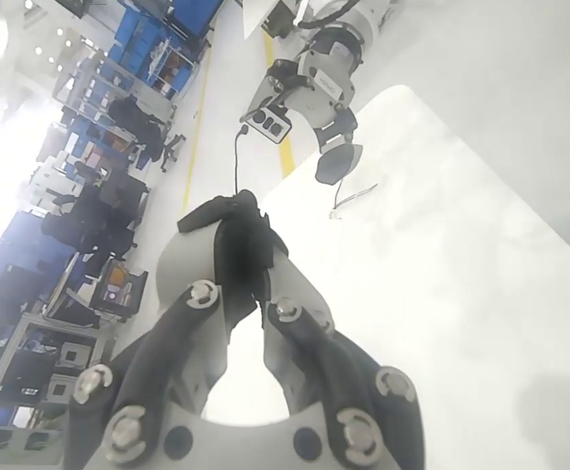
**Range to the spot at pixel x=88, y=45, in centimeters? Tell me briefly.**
The estimated depth of the spot at pixel x=88, y=45 from the camera is 591.8 cm.

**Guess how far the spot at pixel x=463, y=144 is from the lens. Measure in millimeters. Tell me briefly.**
The estimated depth of the spot at pixel x=463, y=144 from the camera is 431 mm.

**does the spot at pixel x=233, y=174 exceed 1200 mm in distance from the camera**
Yep.

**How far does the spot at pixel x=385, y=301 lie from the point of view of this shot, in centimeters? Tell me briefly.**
The spot at pixel x=385, y=301 sits 41.5 cm from the camera.

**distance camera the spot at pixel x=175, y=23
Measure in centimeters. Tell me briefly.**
From where the picture was taken, the spot at pixel x=175, y=23 is about 628.9 cm away.

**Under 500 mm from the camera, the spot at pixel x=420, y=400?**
Yep.

